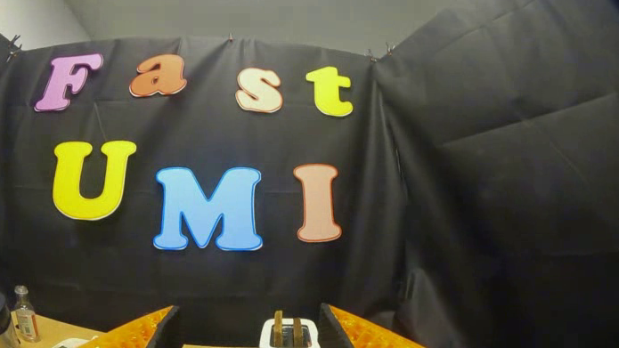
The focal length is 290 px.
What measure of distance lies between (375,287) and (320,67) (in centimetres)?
104.7

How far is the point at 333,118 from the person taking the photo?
3.667 feet

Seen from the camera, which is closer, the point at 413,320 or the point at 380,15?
the point at 413,320

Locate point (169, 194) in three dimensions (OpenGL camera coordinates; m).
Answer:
(-0.456, -0.074, -0.856)

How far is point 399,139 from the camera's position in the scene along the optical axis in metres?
1.078

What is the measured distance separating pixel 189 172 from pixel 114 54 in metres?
0.688

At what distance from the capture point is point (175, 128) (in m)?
0.925

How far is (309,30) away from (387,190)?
87.39 inches

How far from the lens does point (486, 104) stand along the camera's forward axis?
73.4 cm

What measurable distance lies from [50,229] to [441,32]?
170.9 centimetres

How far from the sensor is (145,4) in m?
1.909

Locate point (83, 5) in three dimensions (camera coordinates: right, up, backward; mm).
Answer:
(-2073, 2003, -1656)

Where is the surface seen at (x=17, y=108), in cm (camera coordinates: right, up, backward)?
(-112.4, 33.7, -64.6)

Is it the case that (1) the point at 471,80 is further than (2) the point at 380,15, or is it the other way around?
(2) the point at 380,15

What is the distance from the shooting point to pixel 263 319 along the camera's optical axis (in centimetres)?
83.8

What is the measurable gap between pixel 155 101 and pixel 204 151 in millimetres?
297

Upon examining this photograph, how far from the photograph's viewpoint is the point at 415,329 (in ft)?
2.522

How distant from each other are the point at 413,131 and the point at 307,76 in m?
0.508

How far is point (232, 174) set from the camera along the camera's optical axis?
945mm

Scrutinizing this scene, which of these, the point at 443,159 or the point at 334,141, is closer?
the point at 443,159

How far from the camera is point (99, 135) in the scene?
2.633 ft
